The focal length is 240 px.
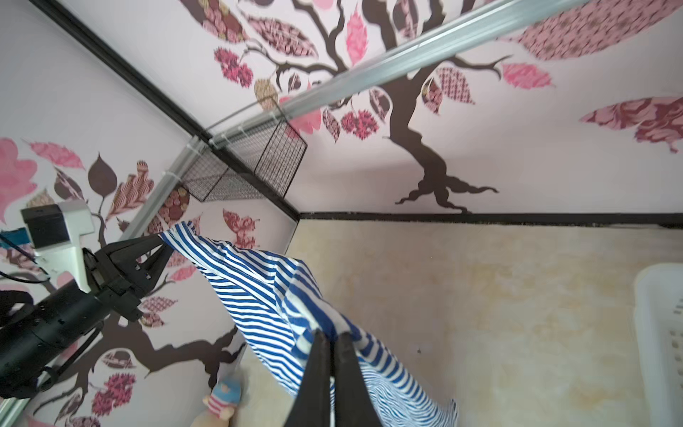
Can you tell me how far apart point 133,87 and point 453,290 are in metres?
0.91

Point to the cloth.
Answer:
(259,288)

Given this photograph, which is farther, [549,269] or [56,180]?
[56,180]

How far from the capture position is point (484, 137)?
450 mm

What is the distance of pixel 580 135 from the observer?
38.8 centimetres

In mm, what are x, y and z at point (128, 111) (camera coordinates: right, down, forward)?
(-519, -220, 611)

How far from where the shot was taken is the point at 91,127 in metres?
0.56

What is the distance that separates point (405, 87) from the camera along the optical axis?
1.387 ft

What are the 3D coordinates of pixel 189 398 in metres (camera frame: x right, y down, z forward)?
(-0.422, 0.543, 0.707)

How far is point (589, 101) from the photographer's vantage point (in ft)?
1.14

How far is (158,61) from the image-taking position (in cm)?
55.4

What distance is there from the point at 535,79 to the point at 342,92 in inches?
11.25

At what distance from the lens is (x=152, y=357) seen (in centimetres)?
64.3

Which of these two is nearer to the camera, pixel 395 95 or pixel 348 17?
pixel 348 17

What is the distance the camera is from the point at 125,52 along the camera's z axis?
0.57 meters

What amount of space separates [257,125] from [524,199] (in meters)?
0.63

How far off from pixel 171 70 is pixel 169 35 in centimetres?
9.5

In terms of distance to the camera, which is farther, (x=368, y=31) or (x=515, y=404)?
(x=515, y=404)
